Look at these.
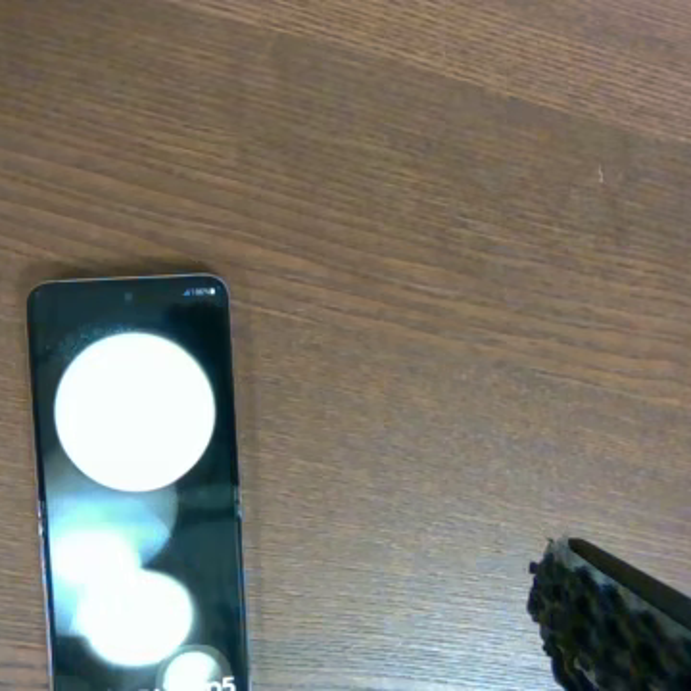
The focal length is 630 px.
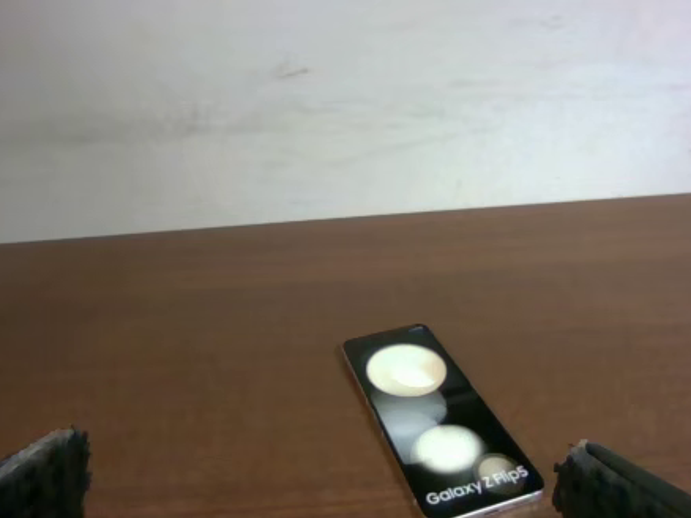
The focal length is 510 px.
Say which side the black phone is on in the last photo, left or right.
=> Right.
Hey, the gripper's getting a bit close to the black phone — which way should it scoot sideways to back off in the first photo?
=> Right.
